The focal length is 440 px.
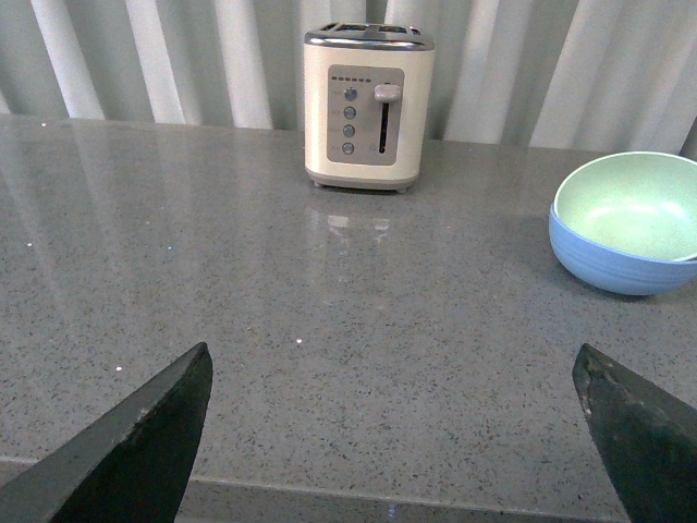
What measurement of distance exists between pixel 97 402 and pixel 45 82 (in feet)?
2.657

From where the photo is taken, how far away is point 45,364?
29.5 cm

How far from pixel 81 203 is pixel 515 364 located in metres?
0.508

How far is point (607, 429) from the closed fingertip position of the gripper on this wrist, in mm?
48

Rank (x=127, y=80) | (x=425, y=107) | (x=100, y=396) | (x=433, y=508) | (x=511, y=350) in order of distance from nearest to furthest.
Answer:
(x=433, y=508), (x=100, y=396), (x=511, y=350), (x=425, y=107), (x=127, y=80)

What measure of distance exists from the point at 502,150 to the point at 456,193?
0.782 feet

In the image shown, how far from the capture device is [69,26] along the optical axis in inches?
29.38

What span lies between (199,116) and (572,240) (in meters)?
0.708

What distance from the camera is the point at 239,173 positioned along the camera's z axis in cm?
61.8

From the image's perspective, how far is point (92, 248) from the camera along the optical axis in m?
0.426

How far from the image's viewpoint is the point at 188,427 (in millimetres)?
87

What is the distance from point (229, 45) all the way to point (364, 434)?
2.321ft

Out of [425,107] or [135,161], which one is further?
[135,161]

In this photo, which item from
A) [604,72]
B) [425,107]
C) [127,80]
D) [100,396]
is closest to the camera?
[100,396]

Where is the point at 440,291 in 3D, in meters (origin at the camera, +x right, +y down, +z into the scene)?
(0.082, 0.021, 0.387)

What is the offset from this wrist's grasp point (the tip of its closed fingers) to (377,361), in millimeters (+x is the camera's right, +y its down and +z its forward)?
(12, 45, 208)

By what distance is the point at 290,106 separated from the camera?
0.799 m

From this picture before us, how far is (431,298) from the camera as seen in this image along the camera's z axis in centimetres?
37.8

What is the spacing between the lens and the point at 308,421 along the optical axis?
265 mm

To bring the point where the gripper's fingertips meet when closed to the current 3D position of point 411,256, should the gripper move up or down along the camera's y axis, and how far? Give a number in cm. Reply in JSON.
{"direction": "up", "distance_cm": 3.3}

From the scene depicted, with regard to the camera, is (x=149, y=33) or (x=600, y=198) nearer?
(x=600, y=198)

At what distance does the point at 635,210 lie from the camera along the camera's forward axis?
43.6 centimetres

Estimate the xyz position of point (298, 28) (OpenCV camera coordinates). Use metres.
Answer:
(-0.081, -0.396, 0.715)

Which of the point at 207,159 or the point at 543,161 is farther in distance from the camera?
the point at 543,161

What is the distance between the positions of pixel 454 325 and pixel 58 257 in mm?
371

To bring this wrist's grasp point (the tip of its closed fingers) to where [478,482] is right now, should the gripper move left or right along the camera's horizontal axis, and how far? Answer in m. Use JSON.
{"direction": "right", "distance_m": 0.062}

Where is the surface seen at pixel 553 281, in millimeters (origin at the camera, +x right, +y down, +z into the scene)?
(193, 13, 407)
